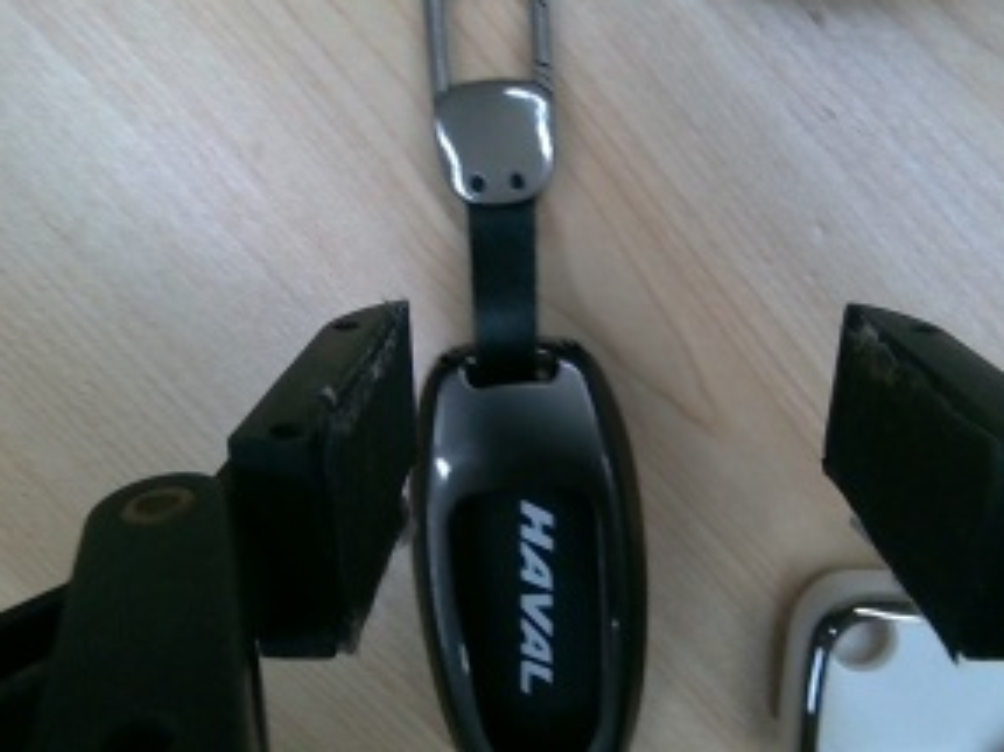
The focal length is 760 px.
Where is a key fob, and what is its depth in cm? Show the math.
Position in the image: (529, 547)
Opposite edges: (416, 549), (640, 541)
Size in the image = √((640 - 416)² + (549 - 541)²) = 224 px
True size ≈ 3.8 cm
Depth = focal length × true size / size in the image = 760 × 3.8 / 224 = 12.9 cm
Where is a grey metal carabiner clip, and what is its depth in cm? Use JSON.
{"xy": [495, 113], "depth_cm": 12.7}
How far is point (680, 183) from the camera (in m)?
0.139
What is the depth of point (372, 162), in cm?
13.7
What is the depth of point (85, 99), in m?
0.134
